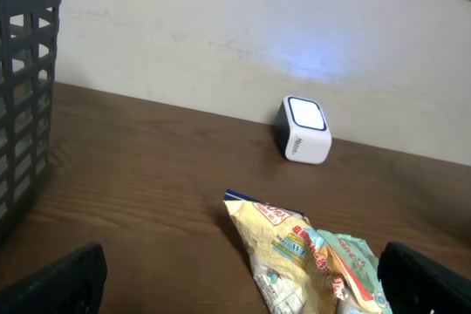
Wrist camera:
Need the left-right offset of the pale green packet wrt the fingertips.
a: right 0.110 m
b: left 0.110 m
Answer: a
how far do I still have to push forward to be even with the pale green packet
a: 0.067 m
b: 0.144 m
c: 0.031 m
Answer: b
